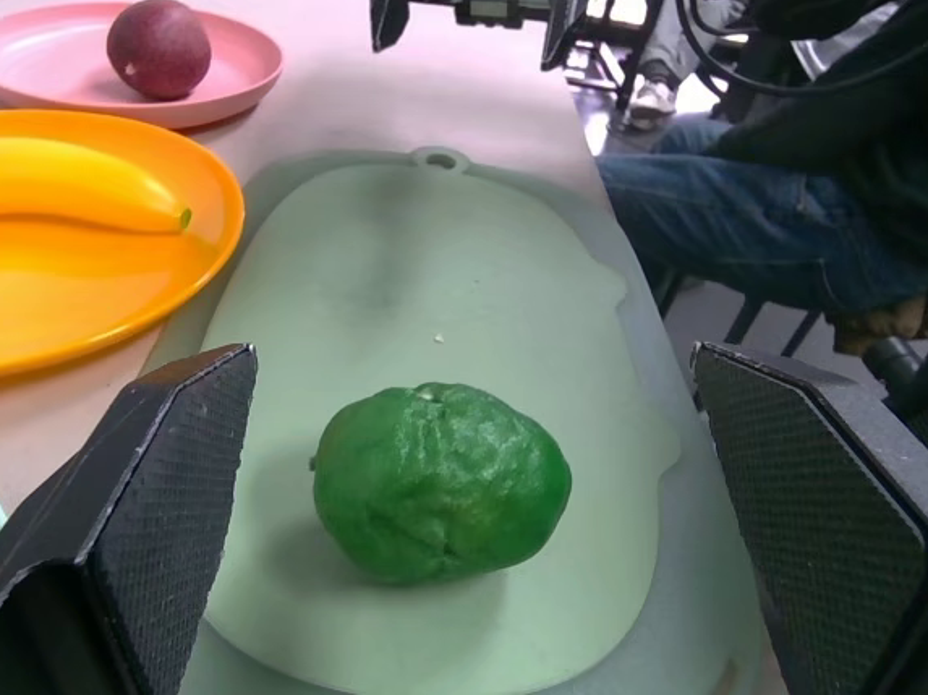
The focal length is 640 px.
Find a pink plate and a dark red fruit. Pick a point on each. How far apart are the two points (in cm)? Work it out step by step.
Pink plate: pixel (38, 59), depth ≈ 41.2 cm
Dark red fruit: pixel (161, 54), depth ≈ 37.1 cm
Gap in the image plane ≈ 9.9 cm
Depth gap = 41.2 - 37.1 = 4.1 cm
Total distance = sqrt(gap in the image plane^2 + depth gap^2) = sqrt(9.9^2 + 4.1^2) = 10.7 cm
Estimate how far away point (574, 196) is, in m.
0.364
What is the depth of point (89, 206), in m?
0.282
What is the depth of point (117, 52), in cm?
37.4
